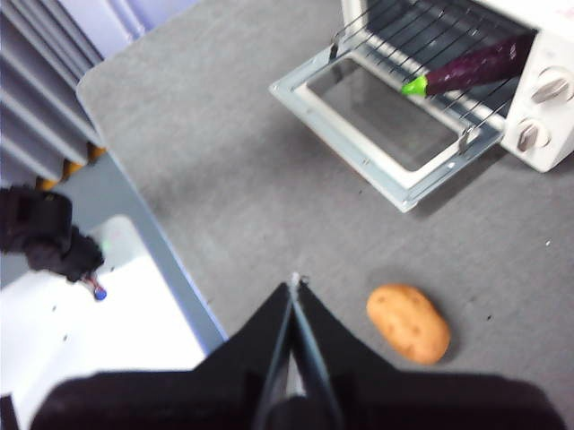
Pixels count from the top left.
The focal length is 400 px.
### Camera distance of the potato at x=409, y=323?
~40.7 cm.

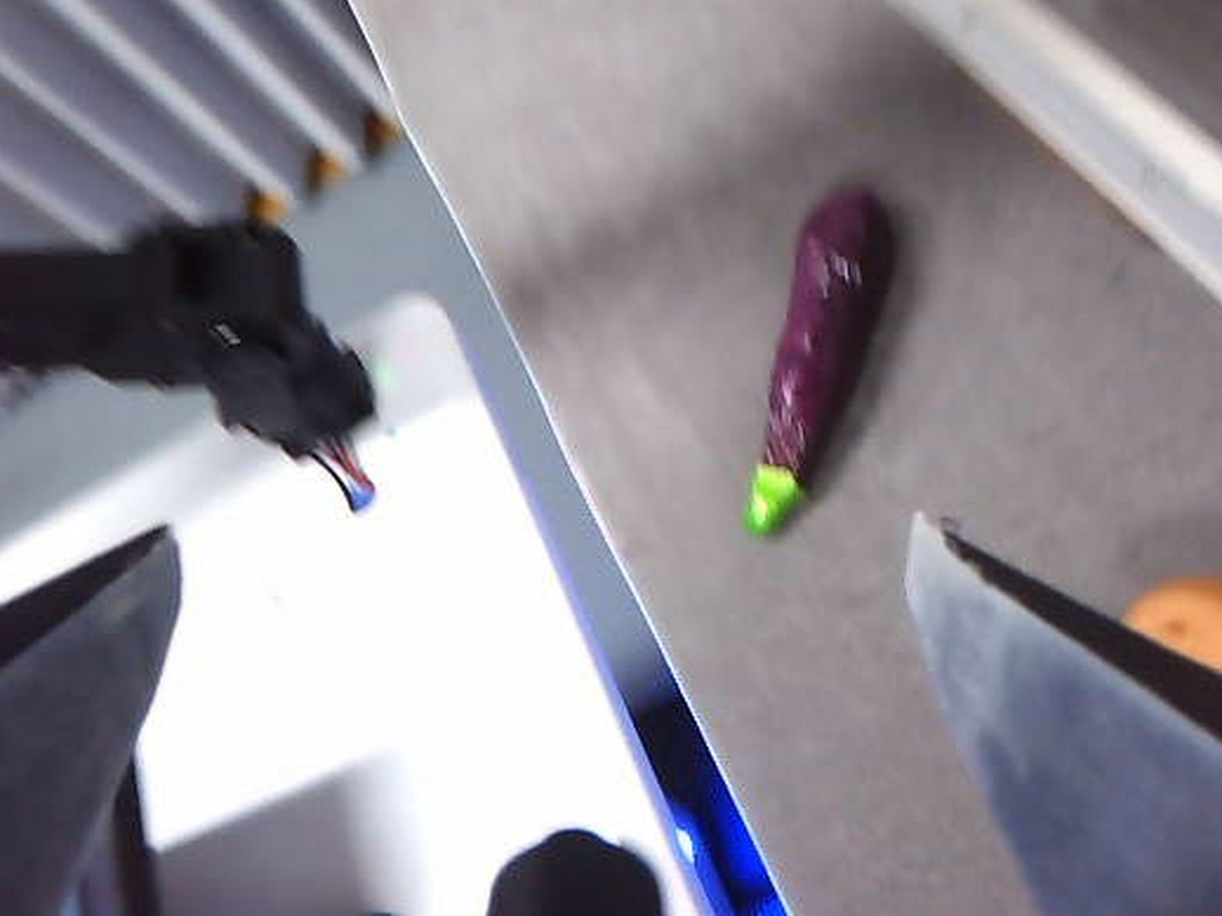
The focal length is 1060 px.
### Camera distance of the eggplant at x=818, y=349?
~46.8 cm.

